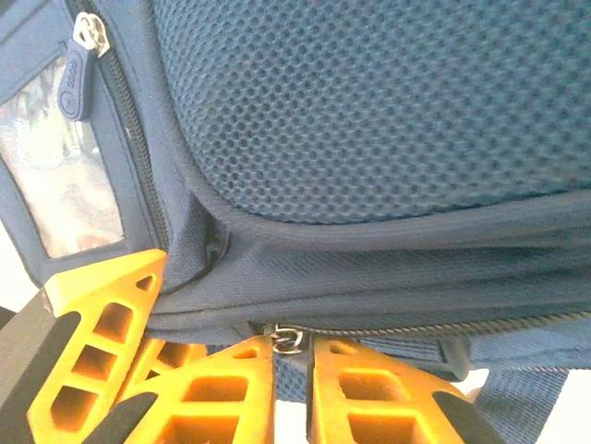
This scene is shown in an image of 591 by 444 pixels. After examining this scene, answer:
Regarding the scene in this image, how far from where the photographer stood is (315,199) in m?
0.075

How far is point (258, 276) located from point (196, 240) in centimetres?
2.4

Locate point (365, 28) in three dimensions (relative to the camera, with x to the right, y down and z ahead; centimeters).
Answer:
(1.3, -3.5, 6.7)

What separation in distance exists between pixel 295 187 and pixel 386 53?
3.1 centimetres

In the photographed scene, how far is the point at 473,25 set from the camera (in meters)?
0.060

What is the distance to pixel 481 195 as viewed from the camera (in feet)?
0.206

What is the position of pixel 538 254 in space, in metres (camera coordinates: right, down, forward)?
(0.046, 0.007, 0.068)

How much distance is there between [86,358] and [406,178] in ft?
0.316

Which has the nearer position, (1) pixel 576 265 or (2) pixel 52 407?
(1) pixel 576 265

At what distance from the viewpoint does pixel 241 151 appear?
0.269ft

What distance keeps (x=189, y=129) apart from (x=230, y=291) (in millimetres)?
43

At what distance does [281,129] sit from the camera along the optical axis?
0.248ft

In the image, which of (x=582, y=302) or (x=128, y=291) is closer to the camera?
(x=582, y=302)

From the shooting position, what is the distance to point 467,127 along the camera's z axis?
62 millimetres

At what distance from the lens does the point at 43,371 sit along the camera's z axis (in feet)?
0.289

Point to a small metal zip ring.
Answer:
[289,339]

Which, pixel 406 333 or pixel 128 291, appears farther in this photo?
pixel 128 291

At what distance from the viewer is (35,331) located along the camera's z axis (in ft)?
0.305
